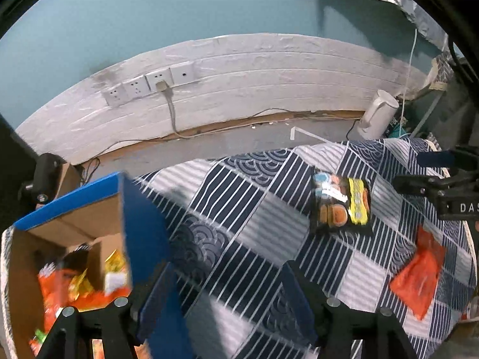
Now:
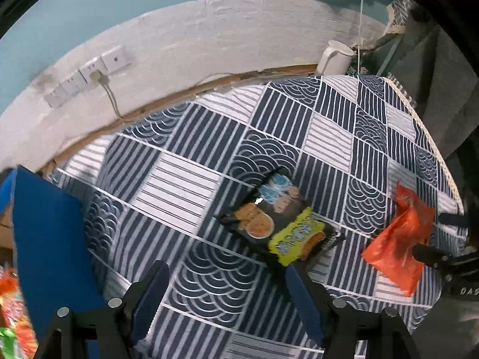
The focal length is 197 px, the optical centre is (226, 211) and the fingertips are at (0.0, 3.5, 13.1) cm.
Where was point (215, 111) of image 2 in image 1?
[308, 163]
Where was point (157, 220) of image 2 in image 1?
[258, 255]
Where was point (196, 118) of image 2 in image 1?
[295, 167]
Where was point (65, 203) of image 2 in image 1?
[156, 219]
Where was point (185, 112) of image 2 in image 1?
[286, 159]
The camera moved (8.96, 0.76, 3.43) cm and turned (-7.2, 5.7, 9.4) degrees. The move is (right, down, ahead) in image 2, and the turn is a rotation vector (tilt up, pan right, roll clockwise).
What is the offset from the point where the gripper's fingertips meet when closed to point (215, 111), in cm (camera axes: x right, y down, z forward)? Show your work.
Match in image 1: (308, 163)
Lens distortion: too large to triangulate
Estimated depth ≈ 21.8 cm
Right of the camera ≈ -1.4 cm
Down from the camera ≈ -12.2 cm
Offset = (right, down, depth) - fingertips = (-1.4, -12.2, 21.8) - (0.0, 3.5, 13.1) = (-1.4, -15.7, 8.7) cm
Between the fingers? no
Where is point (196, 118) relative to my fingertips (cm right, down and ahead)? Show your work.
Match in image 1: (295, 167)
Lens distortion: too large to triangulate
Estimated depth ≈ 21.3 cm
Right of the camera ≈ -3.6 cm
Down from the camera ≈ -11.0 cm
Offset = (right, down, depth) - fingertips = (-3.6, -11.0, 21.3) - (0.0, 3.5, 13.1) = (-3.6, -14.5, 8.2) cm
Between the fingers? no
